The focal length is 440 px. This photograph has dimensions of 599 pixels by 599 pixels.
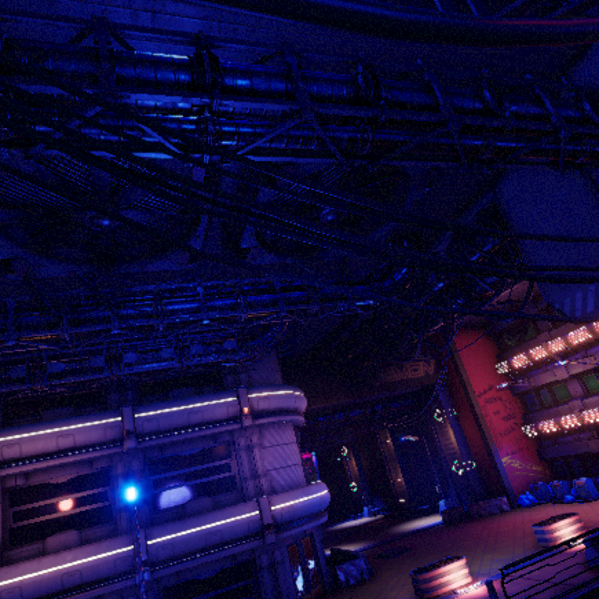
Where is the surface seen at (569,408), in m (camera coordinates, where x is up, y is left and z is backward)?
(-7.15, -17.67, -29.16)

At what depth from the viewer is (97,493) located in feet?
56.7

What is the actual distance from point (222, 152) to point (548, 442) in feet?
117

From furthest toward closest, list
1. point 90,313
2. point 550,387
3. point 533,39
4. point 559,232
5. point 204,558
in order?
point 550,387 > point 204,558 > point 559,232 > point 90,313 > point 533,39

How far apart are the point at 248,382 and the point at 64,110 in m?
19.0

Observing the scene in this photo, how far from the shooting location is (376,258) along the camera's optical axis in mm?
2338

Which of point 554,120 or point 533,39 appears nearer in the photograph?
point 533,39

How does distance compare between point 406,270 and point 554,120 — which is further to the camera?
point 406,270

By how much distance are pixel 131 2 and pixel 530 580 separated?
65.2 ft

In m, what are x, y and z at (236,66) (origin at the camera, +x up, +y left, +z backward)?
(3.21, 0.88, -6.09)

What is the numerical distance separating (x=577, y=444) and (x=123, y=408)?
27987mm

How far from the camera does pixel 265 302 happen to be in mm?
14130

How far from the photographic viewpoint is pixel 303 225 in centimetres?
204

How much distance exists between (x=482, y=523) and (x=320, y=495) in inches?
524

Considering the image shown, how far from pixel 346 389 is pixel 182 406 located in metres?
15.1

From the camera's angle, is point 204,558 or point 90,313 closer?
point 90,313

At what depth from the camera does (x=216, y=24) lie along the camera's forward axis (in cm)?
790

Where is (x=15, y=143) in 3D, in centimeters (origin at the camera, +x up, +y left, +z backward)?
(193, 353, -544)

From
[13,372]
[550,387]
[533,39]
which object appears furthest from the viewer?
[550,387]

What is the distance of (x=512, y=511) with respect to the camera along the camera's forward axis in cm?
2836

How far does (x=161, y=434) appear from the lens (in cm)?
1823

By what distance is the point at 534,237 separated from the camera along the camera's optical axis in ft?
8.29

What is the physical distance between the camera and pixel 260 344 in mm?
18536
